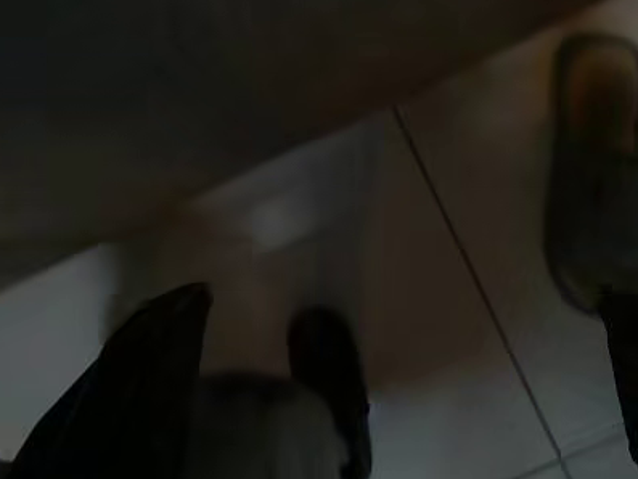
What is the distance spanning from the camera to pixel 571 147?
1.847ft

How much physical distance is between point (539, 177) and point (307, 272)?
0.781 feet

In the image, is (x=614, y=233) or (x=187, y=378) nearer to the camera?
(x=187, y=378)

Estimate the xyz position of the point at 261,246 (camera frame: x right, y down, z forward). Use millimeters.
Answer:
(-56, 6, 647)

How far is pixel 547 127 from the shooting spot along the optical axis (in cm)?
59.1

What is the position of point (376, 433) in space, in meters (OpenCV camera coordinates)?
(0.055, 0.183, 0.625)

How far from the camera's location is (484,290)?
60.8 centimetres

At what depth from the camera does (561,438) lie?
0.591m

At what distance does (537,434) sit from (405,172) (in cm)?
27.1

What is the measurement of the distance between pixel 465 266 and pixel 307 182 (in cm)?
17.2

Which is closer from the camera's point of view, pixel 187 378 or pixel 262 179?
pixel 187 378

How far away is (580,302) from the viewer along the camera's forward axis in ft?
1.870

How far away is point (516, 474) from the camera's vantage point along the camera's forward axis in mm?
600

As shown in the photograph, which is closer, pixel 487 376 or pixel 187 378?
pixel 187 378

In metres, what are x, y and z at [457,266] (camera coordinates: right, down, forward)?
(0.131, 0.024, 0.612)

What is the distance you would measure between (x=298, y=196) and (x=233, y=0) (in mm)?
322

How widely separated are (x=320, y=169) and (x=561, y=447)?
34.2cm

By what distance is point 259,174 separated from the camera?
2.108 ft

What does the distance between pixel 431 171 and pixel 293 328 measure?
0.202 m

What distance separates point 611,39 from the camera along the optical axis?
1.918 feet

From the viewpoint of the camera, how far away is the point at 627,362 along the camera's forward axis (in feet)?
0.318
